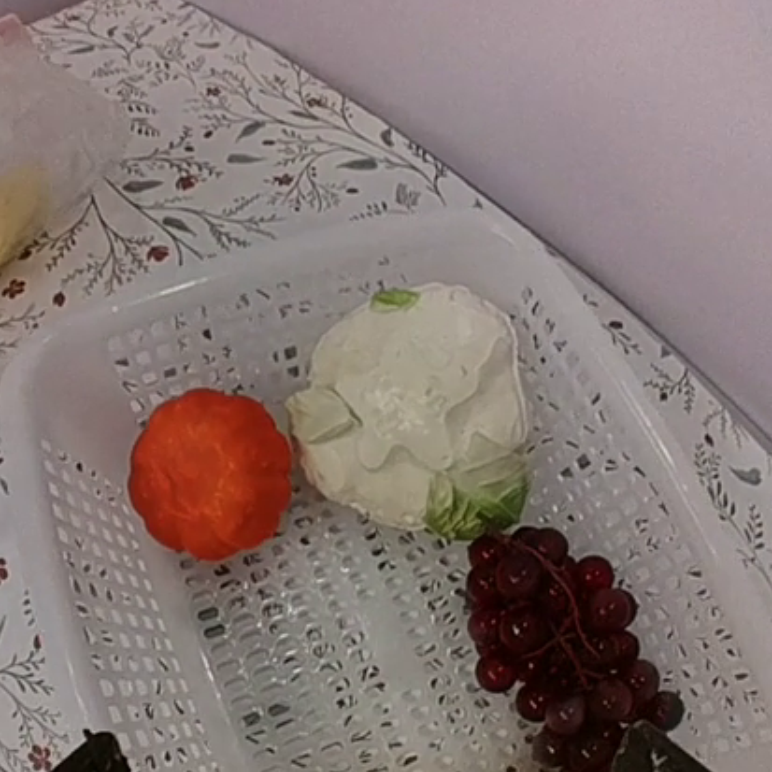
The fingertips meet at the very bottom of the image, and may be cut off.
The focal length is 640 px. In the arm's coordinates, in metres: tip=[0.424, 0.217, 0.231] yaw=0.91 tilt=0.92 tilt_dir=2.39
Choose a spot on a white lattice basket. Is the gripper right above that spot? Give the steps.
White lattice basket: pixel (286, 692)
Spot straight below the gripper: (321, 752)
Gap right in the image ≈ -0.017 m
Gap up in the image ≈ 0.030 m
Image right, in the arm's axes = (cos(yaw), sin(yaw)) = (cos(0.91), sin(0.91)) = (0.614, 0.790)
Image up, in the arm's axes = (-sin(yaw), cos(yaw)) = (-0.790, 0.614)
Move = gap right × image right + gap up × image up = -0.017 × (0.614, 0.790) + 0.030 × (-0.790, 0.614) = (-0.034, 0.005) m
Goal = tip + move = (0.424, 0.217) + (-0.034, 0.005) = (0.390, 0.222) m
Distance to move = √((-0.034)² + 0.005²) = 0.034 m
Lined up (within 0.02 m)? 0.034 ≥ 0.02, so no
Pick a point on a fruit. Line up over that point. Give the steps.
Fruit: pixel (212, 458)
Spot straight below the gripper: (321, 752)
Gap right in the image ≈ -0.050 m
Gap up in the image ≈ 0.122 m
Image right, in the arm's axes = (cos(yaw), sin(yaw)) = (cos(0.91), sin(0.91)) = (0.614, 0.790)
Image up, in the arm's axes = (-sin(yaw), cos(yaw)) = (-0.790, 0.614)
Move = gap right × image right + gap up × image up = -0.050 × (0.614, 0.790) + 0.122 × (-0.790, 0.614) = (-0.127, 0.035) m
Goal = tip + move = (0.424, 0.217) + (-0.127, 0.035) = (0.297, 0.252) m
Distance to move = √((-0.127)² + 0.035²) = 0.132 m
Lined up already (within 0.02 m)? 0.132 ≥ 0.02, so no
